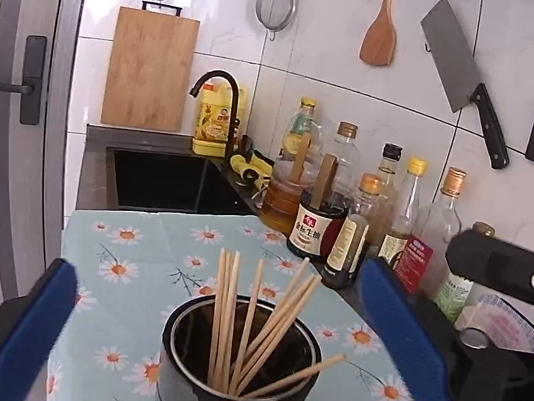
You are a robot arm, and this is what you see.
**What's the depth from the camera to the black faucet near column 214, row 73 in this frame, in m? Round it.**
0.98 metres.

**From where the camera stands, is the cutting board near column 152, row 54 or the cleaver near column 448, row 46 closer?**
The cleaver.

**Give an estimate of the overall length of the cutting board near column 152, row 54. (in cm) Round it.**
36 centimetres.

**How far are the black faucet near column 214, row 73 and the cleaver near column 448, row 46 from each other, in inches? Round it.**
25 inches.

